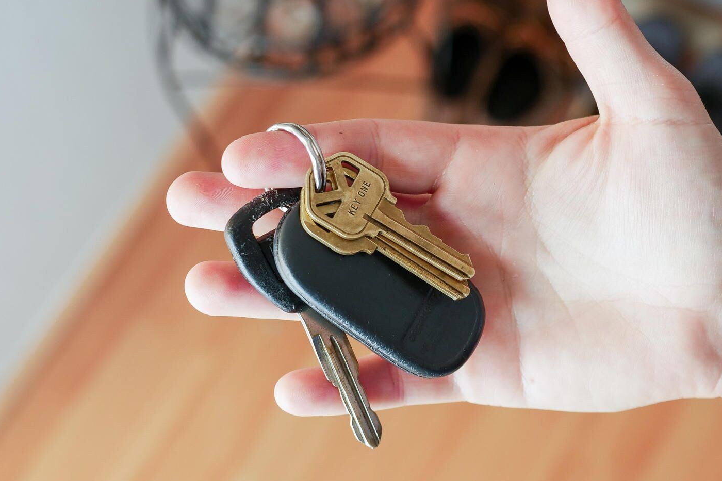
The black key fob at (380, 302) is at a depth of 33 centimetres.
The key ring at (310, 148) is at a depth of 32 centimetres.
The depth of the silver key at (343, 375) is 34 centimetres.
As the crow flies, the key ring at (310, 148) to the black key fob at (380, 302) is 5 centimetres.
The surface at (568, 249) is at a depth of 36 centimetres.
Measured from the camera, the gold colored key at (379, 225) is 33 centimetres away.
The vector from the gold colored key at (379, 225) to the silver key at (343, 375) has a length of 5 centimetres.
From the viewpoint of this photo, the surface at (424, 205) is 35 centimetres away.
